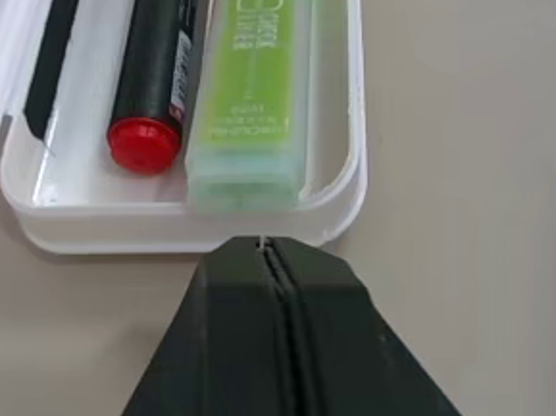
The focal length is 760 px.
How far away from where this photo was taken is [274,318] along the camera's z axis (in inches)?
2.89

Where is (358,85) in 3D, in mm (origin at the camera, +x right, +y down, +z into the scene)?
(19, -30, 187)

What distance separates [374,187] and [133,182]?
0.060 m

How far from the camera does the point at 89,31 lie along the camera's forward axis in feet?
0.726

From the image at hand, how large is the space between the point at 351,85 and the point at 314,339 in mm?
121

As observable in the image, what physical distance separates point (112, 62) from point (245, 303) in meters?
0.154

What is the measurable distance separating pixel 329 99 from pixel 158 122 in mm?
47

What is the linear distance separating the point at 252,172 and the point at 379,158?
42mm

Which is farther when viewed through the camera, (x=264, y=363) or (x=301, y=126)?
(x=301, y=126)

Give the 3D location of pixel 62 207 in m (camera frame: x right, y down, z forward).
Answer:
(-0.048, 0.000, 0.168)

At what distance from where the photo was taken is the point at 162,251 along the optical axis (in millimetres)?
175

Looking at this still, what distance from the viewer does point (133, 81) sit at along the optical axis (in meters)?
0.189

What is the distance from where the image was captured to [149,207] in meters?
0.166

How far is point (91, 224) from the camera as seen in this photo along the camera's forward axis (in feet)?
0.552

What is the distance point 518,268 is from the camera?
169 millimetres

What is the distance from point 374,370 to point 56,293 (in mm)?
123

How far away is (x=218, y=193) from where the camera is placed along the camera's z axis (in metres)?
0.166

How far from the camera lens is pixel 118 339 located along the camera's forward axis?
0.168m

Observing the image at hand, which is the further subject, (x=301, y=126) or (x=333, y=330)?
(x=301, y=126)

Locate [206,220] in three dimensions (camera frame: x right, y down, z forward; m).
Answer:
(-0.016, 0.003, 0.167)
